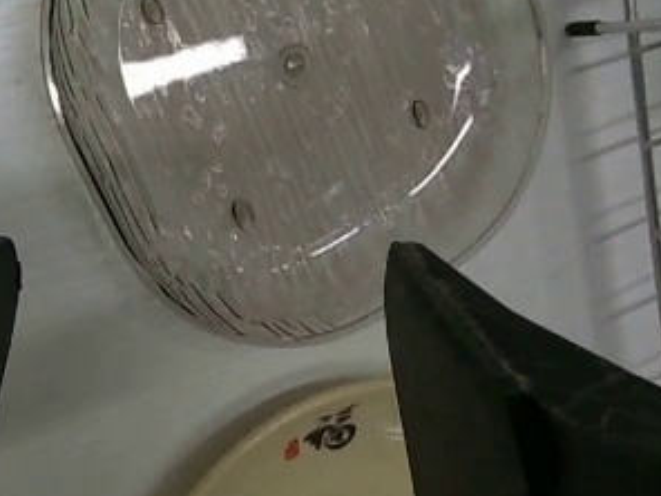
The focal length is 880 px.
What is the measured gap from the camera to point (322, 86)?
0.253 m

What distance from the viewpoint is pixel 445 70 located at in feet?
0.895

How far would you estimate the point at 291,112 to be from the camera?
25.0 centimetres

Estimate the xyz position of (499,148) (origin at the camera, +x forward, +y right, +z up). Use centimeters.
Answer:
(29.0, 5.4, 3.2)

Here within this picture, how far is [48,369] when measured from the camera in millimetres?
231

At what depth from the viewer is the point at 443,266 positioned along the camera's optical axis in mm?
132

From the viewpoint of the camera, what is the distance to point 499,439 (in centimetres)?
8.9

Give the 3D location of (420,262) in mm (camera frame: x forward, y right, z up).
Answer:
(134, 13, -2)

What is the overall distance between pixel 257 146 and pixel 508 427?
0.562 feet

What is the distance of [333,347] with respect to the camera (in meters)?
0.273

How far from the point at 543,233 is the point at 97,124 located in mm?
159

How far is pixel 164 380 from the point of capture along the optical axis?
24.8 centimetres

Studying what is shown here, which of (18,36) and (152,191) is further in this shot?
(152,191)

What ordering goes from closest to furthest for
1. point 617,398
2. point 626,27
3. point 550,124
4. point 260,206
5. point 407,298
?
point 617,398 < point 407,298 < point 260,206 < point 626,27 < point 550,124

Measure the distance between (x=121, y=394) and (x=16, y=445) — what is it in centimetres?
3.1

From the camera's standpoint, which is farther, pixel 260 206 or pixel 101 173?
pixel 260 206

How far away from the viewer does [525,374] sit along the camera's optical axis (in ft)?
0.302

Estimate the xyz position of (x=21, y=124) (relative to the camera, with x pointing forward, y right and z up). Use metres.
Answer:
(0.215, -0.079, 0.031)

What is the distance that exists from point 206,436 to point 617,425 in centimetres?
19.4

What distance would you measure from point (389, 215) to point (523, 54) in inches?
2.76

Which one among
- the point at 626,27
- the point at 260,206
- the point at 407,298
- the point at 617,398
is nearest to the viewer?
the point at 617,398

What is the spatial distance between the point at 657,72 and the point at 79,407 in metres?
0.227
